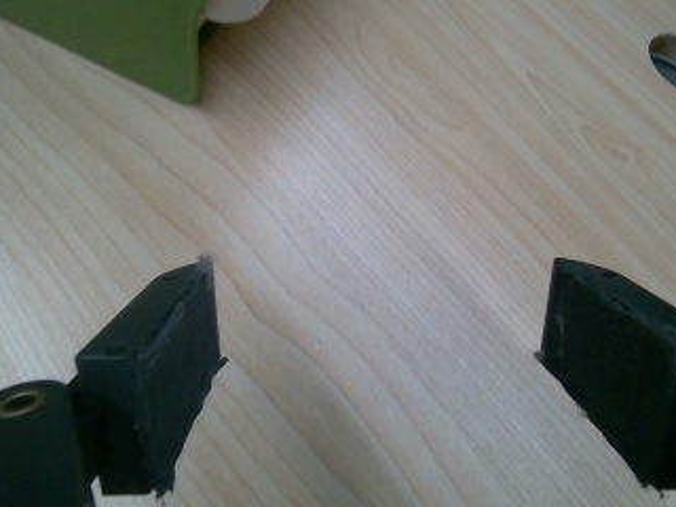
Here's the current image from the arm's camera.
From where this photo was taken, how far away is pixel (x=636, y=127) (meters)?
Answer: 0.238 meters
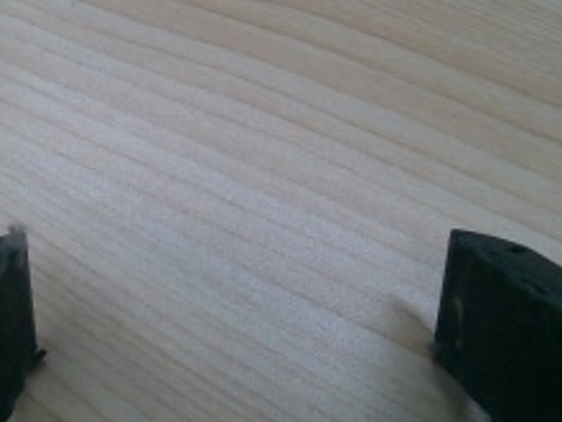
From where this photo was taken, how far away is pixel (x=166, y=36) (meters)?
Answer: 0.146 meters
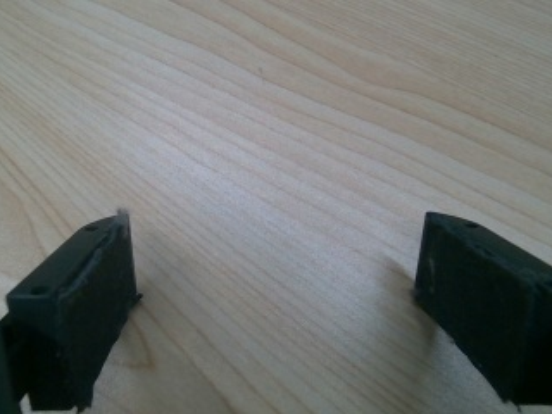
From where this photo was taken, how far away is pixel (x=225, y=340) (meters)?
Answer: 0.099 meters
